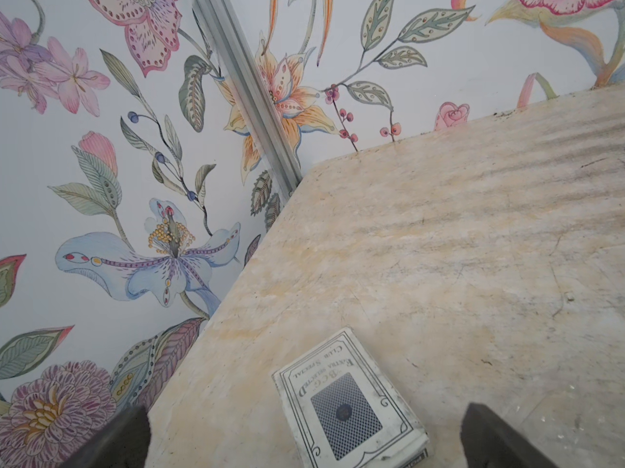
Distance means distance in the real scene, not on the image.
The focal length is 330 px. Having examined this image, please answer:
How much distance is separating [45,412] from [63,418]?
1.7 cm

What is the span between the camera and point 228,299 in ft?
1.182

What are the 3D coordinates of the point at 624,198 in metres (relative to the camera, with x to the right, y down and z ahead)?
(0.239, -0.025, 0.253)

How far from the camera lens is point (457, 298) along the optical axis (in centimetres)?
24.1

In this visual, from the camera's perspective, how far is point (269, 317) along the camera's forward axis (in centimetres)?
30.7

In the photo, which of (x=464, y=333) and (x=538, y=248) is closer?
(x=464, y=333)

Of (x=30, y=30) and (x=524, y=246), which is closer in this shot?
(x=524, y=246)

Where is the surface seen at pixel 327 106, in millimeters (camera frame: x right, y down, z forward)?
(25, -192, 532)

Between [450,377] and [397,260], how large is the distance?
0.391ft

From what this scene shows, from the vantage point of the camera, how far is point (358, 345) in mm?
218

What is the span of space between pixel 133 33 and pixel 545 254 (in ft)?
1.520

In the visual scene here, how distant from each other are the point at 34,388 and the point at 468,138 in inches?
20.72

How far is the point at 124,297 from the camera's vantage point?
0.339 meters

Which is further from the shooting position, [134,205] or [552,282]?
[134,205]

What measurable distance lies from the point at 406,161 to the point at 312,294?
24.6cm

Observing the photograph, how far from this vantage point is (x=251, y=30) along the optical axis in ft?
1.652

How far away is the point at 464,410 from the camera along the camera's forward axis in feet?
0.589

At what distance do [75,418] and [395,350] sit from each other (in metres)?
0.291

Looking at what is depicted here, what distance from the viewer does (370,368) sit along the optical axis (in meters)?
0.202

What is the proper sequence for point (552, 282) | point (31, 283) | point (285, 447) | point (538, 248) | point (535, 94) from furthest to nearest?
point (535, 94) → point (31, 283) → point (538, 248) → point (552, 282) → point (285, 447)

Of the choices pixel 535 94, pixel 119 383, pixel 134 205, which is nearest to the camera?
pixel 119 383

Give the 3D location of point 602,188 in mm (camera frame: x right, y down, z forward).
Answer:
(237, -35, 271)

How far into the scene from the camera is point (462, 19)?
0.414 m
